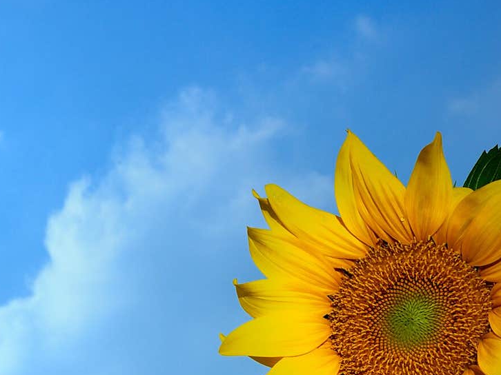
depth of the yellow petal @ (379, 194):
24.8 inches
depth of point (279, 247):
25.2 inches
depth of the brown disc florets @ (408, 320):
24.7 inches
depth of point (359, 362):
24.9 inches
depth of point (477, 222):
23.7 inches
depth of point (361, 187):
24.9 inches
distance from the yellow petal @ (379, 194) to the brown disc florets @ (408, 320):
2.5 inches
